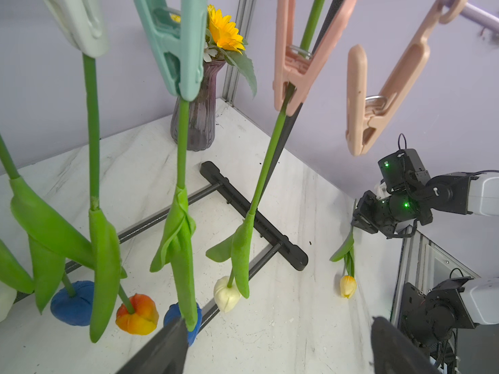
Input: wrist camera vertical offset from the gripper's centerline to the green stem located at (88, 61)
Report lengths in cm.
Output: up: 9.4
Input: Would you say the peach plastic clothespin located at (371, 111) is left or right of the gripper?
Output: right
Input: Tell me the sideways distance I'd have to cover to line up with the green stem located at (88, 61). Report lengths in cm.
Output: left: 9.2
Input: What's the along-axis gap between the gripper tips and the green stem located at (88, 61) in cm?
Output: 6.3
